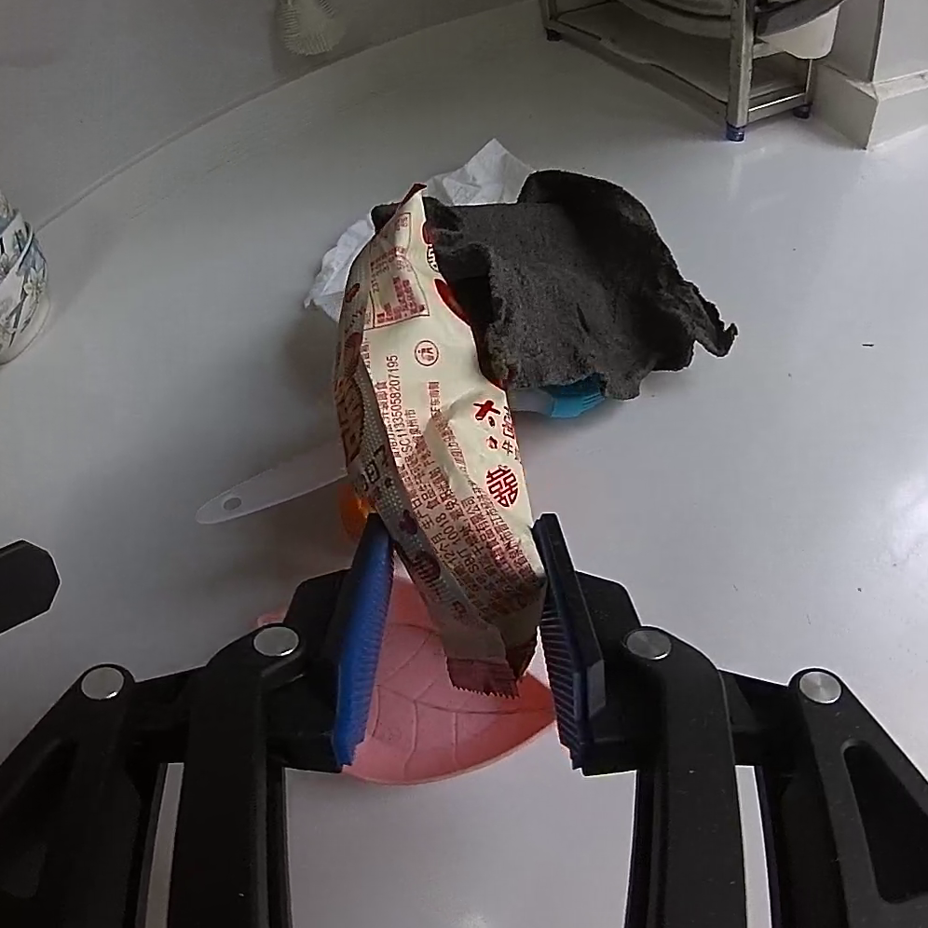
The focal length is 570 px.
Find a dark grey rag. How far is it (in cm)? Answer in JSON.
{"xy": [567, 287], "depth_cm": 21.8}
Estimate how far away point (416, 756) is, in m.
0.15
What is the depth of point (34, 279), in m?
0.31
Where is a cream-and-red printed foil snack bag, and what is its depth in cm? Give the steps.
Location: (428, 429)
Edge pixels: (347, 467), (514, 432)
Apparent size = sqrt((514 - 347)^2 + (467 - 432)^2) = 171 px
True size ≈ 3.6 cm
Depth = focal length * true size / apparent size = 570 * 3.6 / 171 = 12.0 cm
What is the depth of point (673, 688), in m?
0.07
